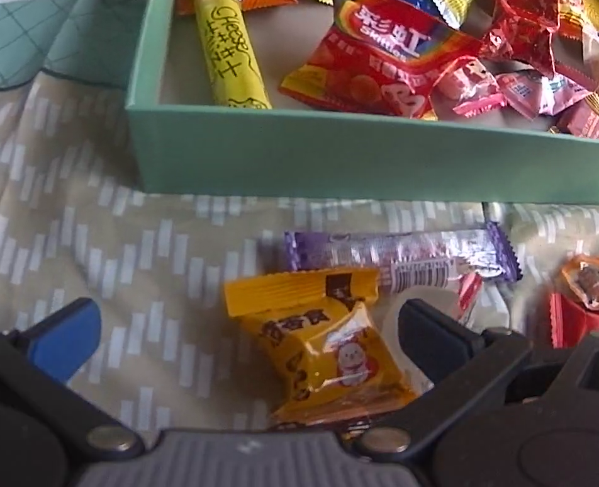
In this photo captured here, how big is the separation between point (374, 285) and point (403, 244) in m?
0.025

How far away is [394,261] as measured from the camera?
190 mm

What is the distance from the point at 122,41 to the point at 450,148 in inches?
7.19

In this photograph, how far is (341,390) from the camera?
153 mm

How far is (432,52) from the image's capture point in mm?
212

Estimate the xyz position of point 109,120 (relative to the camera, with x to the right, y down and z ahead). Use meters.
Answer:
(-0.090, -0.058, 0.206)

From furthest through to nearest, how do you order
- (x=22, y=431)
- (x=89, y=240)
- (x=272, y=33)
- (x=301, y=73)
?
1. (x=272, y=33)
2. (x=301, y=73)
3. (x=89, y=240)
4. (x=22, y=431)

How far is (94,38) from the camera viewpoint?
0.731 feet

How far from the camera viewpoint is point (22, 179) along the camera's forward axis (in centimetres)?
18.4

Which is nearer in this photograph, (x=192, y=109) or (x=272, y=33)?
(x=192, y=109)

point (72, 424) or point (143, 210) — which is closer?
point (72, 424)

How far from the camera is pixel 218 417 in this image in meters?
0.165

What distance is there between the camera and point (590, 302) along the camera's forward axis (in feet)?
0.636

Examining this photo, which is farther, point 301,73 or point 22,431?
point 301,73

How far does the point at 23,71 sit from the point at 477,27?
0.283 meters

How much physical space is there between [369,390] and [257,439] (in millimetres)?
100

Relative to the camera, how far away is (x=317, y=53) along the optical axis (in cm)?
21.2

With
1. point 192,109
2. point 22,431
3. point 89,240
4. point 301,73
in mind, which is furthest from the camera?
point 301,73

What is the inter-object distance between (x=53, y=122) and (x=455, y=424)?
20.7 cm

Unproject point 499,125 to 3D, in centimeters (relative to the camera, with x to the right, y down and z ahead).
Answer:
(11.6, -6.4, 24.5)

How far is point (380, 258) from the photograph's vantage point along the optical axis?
190 mm

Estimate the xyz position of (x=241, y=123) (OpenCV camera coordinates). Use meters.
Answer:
(-0.020, -0.041, 0.156)
